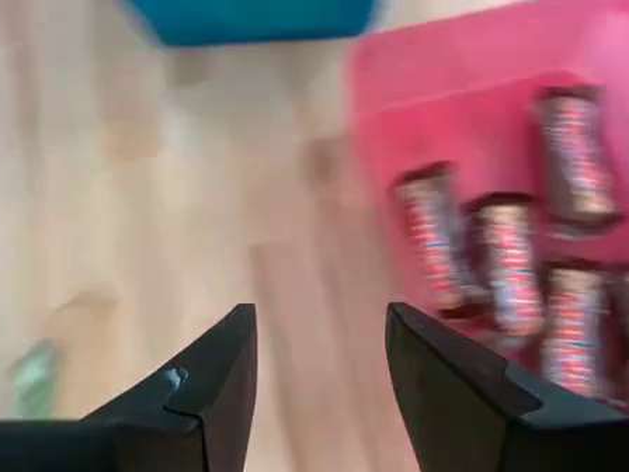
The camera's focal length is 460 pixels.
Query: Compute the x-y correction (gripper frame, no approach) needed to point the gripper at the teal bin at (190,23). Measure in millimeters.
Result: 78 mm left, 92 mm up
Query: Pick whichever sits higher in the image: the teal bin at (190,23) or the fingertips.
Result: the teal bin at (190,23)
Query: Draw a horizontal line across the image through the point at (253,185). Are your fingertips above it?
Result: no
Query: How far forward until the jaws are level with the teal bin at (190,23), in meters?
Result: 0.249 m
